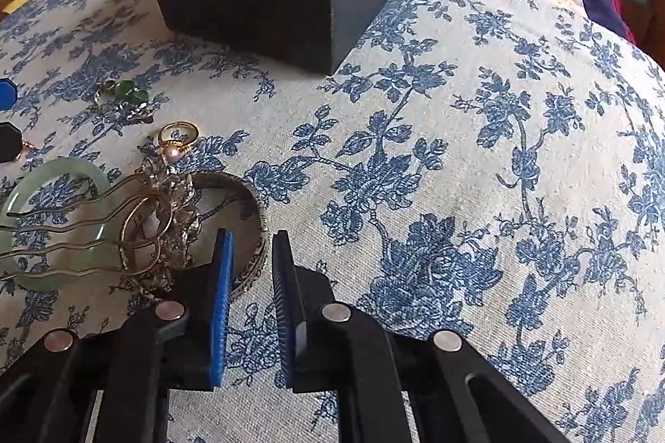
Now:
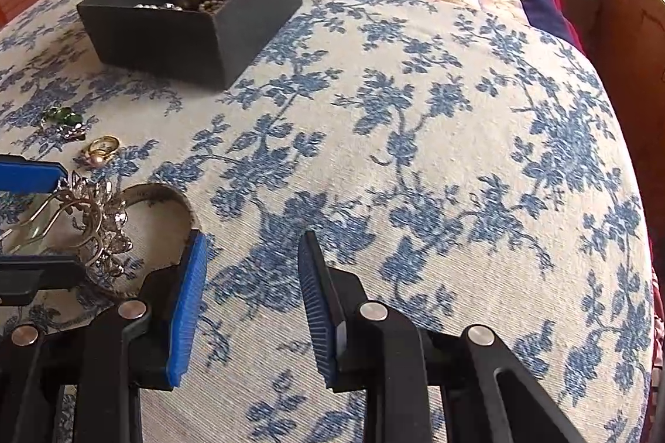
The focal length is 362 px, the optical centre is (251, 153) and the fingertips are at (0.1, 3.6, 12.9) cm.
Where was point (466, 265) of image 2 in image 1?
[580, 309]
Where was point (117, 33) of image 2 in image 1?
out of view
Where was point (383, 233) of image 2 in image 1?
[510, 270]
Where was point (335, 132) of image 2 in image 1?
[458, 142]
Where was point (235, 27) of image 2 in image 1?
[349, 1]
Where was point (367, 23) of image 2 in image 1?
[472, 12]
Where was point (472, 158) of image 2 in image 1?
[588, 186]
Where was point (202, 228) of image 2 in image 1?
[309, 252]
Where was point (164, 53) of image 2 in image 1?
[253, 24]
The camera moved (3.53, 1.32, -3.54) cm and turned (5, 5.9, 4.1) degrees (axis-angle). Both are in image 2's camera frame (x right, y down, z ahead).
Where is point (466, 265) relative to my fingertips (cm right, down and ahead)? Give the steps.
Match in image 1: (580, 309)
Lens distortion: too large to triangulate
Estimated depth ≈ 13.5 cm
Right of the camera ≈ 9.6 cm
Down from the camera ≈ 5.0 cm
Offset = (right, down, depth) - fingertips = (9.6, 5.0, 13.5) - (0.1, 3.6, 12.9) = (9.5, 1.4, 0.6) cm
If I closed now, would that point be between the fingertips? no
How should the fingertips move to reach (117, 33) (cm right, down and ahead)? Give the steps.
Match in image 1: out of view, so can't triangulate
Estimated depth ≈ 23.3 cm
Right of the camera ≈ -9.5 cm
Down from the camera ≈ -8.4 cm
Offset = (right, down, depth) - fingertips = (-9.5, -8.4, 23.3) - (0.1, 3.6, 12.9) = (-9.6, -12.0, 10.4) cm
If I closed now, would that point be between the fingertips? no
